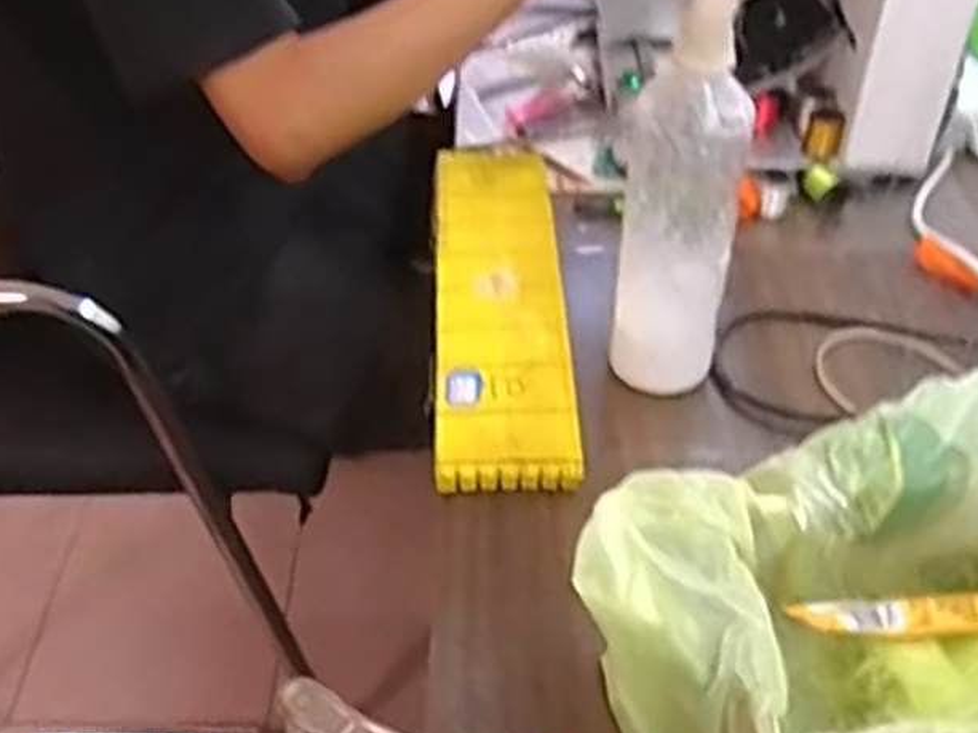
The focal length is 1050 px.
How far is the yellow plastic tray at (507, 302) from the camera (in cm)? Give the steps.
Edge pixels: (509, 152), (507, 492)
Real span: about 22.3 cm
Span in pixels = sqrt((509 - 507)^2 + (492 - 152)^2) = 340 px
Depth = focal length * real span / span in pixels = 1050 * 22.3 / 340 = 68.9 cm
